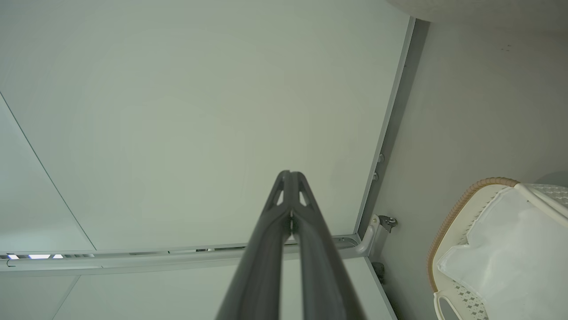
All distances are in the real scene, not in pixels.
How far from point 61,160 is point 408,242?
1.173 metres

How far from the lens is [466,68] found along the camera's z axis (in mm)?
502

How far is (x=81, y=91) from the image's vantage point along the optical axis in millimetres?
584

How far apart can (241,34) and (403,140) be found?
61.2 cm

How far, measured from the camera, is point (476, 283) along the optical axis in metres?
0.408

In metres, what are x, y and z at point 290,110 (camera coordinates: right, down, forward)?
(0.022, -0.150, 0.683)

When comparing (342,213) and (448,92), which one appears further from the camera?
(342,213)

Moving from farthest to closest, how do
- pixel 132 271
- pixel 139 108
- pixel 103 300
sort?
pixel 132 271 → pixel 103 300 → pixel 139 108

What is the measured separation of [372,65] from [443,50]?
0.181 m

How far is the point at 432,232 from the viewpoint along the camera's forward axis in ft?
2.044

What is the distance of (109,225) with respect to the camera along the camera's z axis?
840 millimetres

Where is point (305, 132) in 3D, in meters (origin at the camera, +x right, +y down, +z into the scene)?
(0.072, -0.087, 0.724)

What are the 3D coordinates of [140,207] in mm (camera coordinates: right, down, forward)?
(-543, 184, 812)

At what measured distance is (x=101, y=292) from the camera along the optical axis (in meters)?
0.728

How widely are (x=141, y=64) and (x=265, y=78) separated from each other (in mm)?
334

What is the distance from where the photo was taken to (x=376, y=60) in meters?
0.623

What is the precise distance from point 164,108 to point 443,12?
66.6 cm

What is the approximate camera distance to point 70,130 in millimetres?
634

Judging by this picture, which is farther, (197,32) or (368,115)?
(368,115)

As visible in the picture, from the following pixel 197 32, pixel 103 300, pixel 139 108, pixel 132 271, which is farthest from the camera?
pixel 132 271

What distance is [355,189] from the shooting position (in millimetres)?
867

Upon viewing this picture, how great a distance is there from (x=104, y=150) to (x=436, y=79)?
3.332ft

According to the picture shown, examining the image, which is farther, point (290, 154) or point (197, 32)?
point (290, 154)
